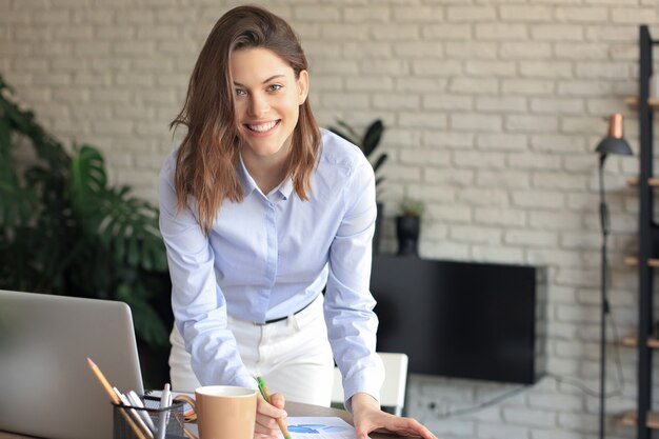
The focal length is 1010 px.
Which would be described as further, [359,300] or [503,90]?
[503,90]

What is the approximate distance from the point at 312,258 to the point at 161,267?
2387 mm

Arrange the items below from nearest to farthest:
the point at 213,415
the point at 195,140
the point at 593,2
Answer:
1. the point at 213,415
2. the point at 195,140
3. the point at 593,2

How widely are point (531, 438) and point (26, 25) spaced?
323cm

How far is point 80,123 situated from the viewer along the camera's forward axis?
512 cm

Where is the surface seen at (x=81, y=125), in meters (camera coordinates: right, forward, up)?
(-1.26, 5.12, 0.48)

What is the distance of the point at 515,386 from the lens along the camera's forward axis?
4406mm

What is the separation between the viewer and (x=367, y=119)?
4.60 m

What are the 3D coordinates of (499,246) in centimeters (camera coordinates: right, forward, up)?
(74, 441, -12)

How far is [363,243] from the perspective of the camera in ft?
6.89

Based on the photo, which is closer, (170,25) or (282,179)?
(282,179)

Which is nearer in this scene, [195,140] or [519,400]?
[195,140]

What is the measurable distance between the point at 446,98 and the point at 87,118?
1.86 meters

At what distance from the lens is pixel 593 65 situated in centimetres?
427

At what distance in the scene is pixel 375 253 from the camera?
174 inches

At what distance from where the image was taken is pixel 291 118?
1.89 meters

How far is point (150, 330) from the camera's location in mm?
4449

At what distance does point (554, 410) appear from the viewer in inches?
172

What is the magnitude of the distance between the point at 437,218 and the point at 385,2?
100 centimetres

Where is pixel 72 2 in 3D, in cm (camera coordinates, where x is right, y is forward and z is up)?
(-131, 512, 110)

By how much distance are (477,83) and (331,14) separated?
76 centimetres

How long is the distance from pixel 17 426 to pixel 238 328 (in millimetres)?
632

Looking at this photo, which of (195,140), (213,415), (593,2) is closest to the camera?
(213,415)
